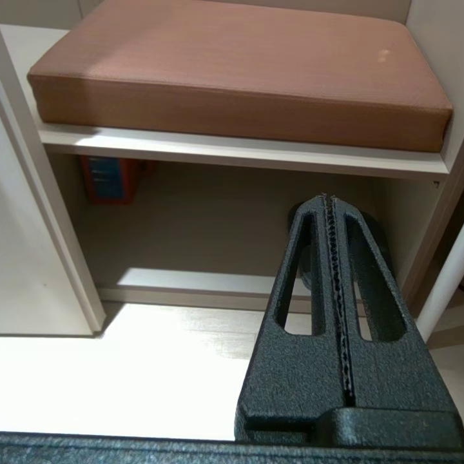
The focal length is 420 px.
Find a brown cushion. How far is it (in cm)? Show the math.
Location: (194, 66)
Edges: (43, 55), (439, 85)
Span in pixels = √((439 − 43)² + (85 − 55)²) = 397 px
Physical span ≈ 65.5 cm
Distance = focal length × physical span ÷ span in pixels = 420 × 65.5 ÷ 397 = 69.3 cm
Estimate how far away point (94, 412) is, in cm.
77.5
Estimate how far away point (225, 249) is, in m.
1.01
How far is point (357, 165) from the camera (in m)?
0.68
